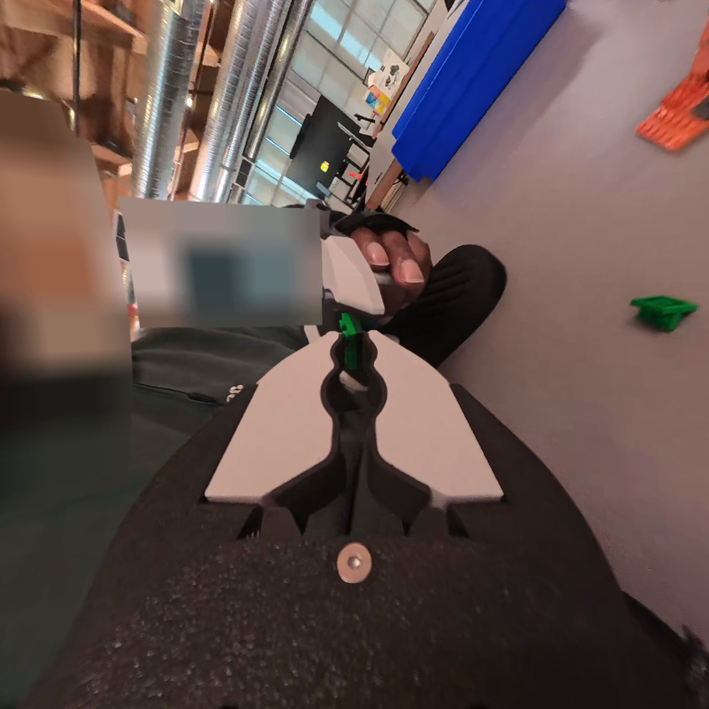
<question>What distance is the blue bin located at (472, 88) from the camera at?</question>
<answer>Maybe 47.2 cm.</answer>
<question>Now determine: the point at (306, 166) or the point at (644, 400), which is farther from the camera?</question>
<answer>The point at (306, 166) is farther.</answer>
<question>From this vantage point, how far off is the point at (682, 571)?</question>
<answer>It's roughly 10.4 cm from the lens.</answer>
